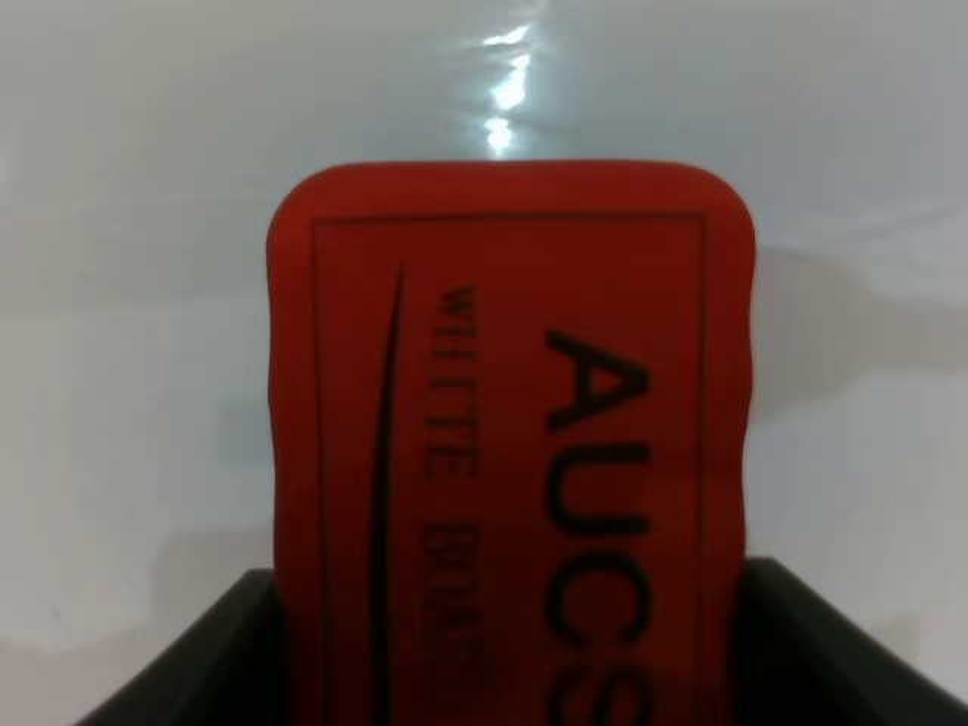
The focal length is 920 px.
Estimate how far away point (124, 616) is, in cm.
15.4
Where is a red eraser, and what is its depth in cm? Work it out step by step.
Position in the image: (508, 378)
Edges: (274, 443), (741, 443)
Size in the image = 741 - 274 = 467 px
True size ≈ 5.0 cm
Distance = focal length · true size / size in the image = 920 · 5.0 / 467 = 9.9 cm
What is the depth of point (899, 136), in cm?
14.8
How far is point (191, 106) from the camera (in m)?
0.138
